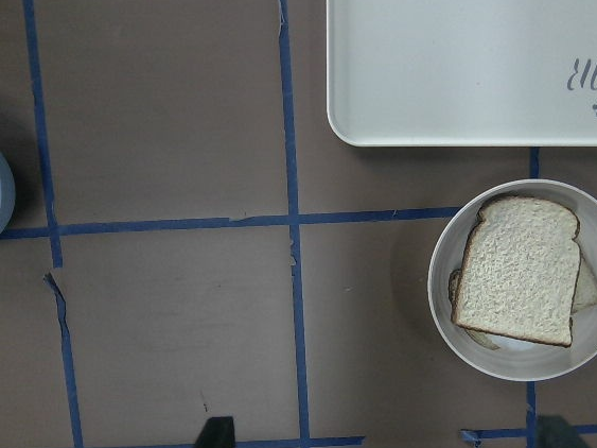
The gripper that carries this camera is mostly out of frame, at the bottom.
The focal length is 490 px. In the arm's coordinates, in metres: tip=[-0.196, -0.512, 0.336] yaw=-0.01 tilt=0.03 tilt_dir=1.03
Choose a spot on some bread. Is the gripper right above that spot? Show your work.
Bread: at (520, 272)
Spot straight below the gripper: (352, 280)
Error right in the image: about 0.157 m
Error up in the image: about 0.011 m
Image right, in the arm's axes = (cos(yaw), sin(yaw)) = (cos(-0.01), sin(-0.01)) = (1.000, -0.010)
Image up, in the arm's axes = (-sin(yaw), cos(yaw)) = (0.010, 1.000)
Move = error right * image right + error up * image up = 0.157 * (1.000, -0.010) + 0.011 * (0.010, 1.000) = (0.157, 0.009) m
Goal = tip + move = (-0.196, -0.512) + (0.157, 0.009) = (-0.039, -0.503) m
Distance to move = sqrt(0.157^2 + 0.009^2) = 0.157 m
Lined up (within 0.02 m)? 0.157 >= 0.02, so no
